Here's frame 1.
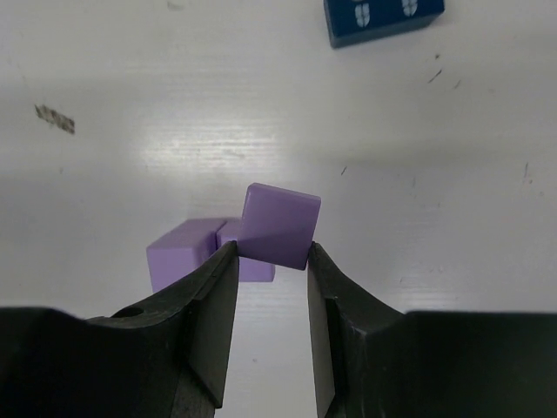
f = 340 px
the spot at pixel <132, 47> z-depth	22.4 cm
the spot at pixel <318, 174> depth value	23.1 cm
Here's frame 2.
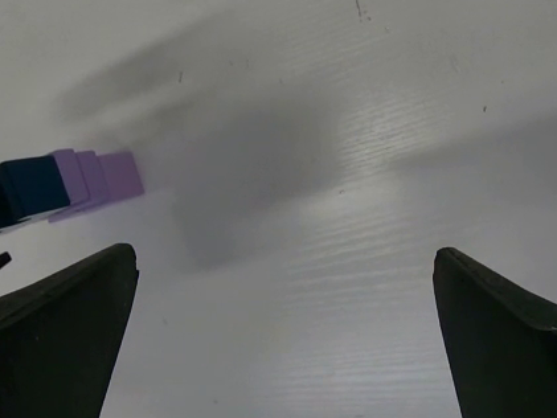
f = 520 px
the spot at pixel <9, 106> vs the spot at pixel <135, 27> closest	the spot at pixel <135, 27>
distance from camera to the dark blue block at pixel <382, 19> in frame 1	18.1 cm
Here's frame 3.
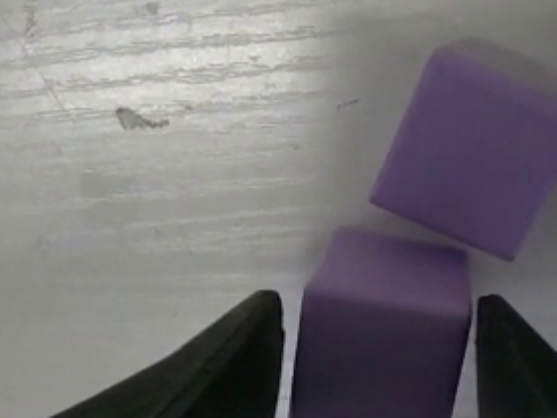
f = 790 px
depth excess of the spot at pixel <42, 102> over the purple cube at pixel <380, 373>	3.3 cm
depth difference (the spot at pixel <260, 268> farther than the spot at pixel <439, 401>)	3.4 cm
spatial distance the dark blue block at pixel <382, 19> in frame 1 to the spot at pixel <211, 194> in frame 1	15.0 cm
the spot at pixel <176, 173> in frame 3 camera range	16.5 cm
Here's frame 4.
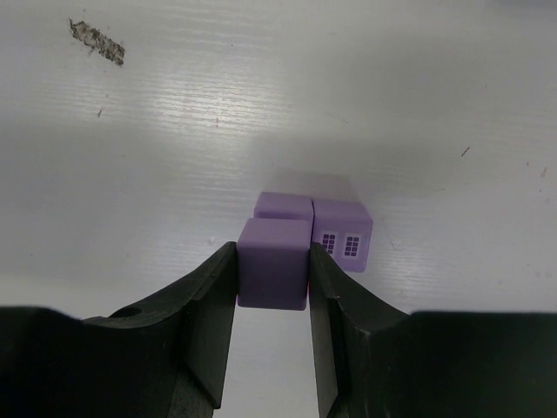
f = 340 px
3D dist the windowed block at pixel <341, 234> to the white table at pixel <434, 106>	8.5 cm
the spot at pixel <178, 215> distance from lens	20.3 cm
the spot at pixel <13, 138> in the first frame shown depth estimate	24.4 cm
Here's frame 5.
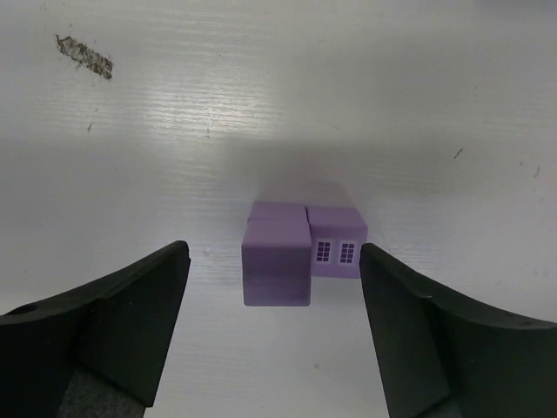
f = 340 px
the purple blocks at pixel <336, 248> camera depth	17.1 cm
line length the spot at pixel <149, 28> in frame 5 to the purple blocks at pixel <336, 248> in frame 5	14.6 cm
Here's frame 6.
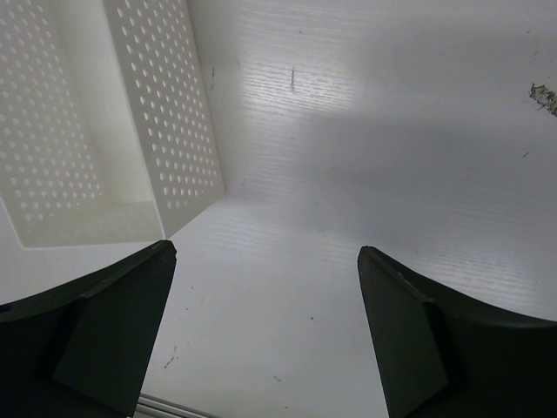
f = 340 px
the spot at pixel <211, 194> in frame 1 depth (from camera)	24.0 cm
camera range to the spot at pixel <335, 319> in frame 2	29.9 cm
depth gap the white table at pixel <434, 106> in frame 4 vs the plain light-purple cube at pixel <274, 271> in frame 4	4.5 cm
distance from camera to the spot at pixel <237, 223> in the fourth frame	20.3 cm
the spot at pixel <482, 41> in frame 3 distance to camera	14.3 cm
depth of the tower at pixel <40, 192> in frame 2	27.7 cm
